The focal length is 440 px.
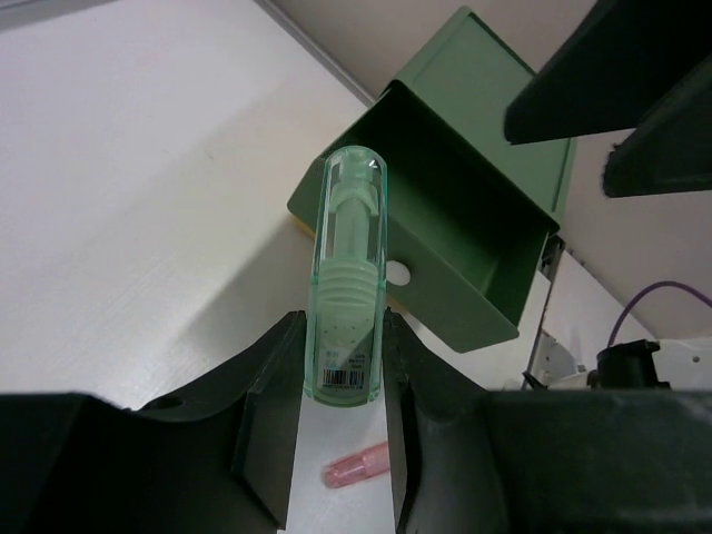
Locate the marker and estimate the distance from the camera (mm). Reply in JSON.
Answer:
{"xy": [347, 289], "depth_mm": 139}

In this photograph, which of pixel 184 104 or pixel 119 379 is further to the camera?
pixel 184 104

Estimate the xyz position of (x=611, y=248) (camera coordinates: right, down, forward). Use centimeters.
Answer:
(43.0, -3.2, 74.2)

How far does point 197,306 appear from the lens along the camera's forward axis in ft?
1.338

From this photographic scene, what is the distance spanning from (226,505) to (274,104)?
0.576 metres

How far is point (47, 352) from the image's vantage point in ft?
1.097

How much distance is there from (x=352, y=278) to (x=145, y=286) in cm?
31.7

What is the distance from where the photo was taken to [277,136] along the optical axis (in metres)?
0.552

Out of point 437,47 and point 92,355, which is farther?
point 437,47

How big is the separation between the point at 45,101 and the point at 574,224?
2.467 ft

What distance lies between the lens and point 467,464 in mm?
40

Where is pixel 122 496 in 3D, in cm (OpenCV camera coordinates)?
(-2.1, 2.0, 3.9)

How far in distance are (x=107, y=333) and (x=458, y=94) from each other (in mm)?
359

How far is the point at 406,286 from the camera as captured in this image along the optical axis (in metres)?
0.317

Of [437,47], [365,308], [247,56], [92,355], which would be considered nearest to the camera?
[365,308]

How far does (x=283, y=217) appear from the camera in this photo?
501 millimetres

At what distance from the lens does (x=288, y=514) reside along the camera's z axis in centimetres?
36.9

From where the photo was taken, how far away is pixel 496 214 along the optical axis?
408mm
